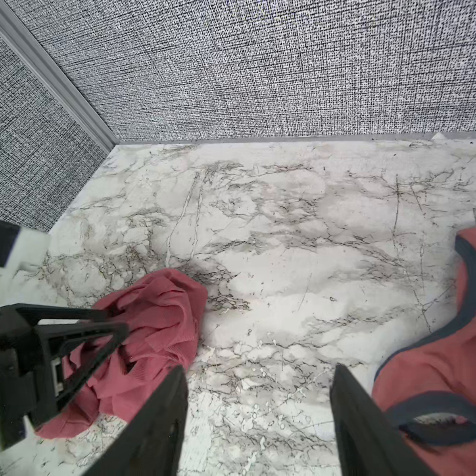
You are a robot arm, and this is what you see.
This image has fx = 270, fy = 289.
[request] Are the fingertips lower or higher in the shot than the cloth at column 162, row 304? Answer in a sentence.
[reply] The fingertips are lower in the shot.
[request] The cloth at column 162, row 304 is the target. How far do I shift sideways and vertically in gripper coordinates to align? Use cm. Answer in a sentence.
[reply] Move 12.4cm to the left and 14.7cm down.
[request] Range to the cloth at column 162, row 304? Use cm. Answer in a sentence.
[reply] The depth is 34.1cm.
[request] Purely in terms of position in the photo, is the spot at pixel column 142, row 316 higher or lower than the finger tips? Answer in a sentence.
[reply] The spot at pixel column 142, row 316 is higher in the photo.
